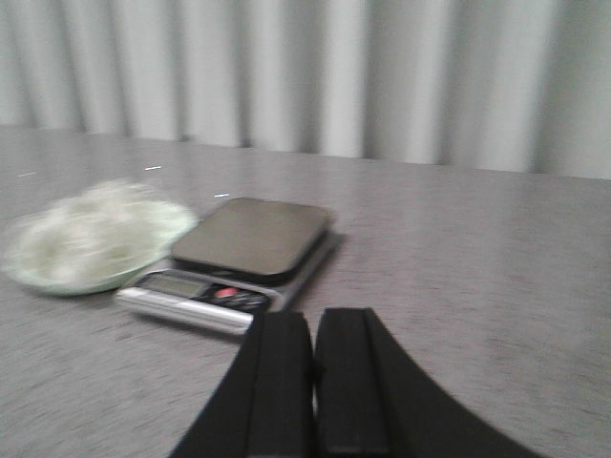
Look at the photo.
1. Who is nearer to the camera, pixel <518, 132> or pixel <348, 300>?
pixel <348, 300>
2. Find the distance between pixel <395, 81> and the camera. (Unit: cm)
approximately 73.4cm
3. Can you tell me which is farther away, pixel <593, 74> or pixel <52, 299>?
pixel <593, 74>
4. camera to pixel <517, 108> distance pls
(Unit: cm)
approximately 66.9cm
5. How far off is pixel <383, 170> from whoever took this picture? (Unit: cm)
approximately 73.0cm
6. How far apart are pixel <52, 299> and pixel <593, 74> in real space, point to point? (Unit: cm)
approximately 70.1cm
